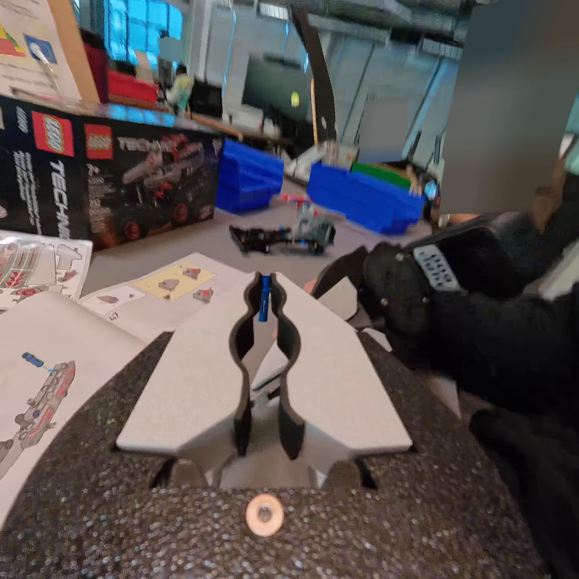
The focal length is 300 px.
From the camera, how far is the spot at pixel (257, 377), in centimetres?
approx. 18.7 centimetres

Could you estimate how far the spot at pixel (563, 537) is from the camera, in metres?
approx. 0.213 metres

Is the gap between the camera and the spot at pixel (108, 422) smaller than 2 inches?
no

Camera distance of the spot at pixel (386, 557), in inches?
approx. 1.7 inches

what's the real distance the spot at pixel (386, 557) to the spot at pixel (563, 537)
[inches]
approx. 10.8 inches

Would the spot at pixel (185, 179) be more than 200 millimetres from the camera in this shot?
yes

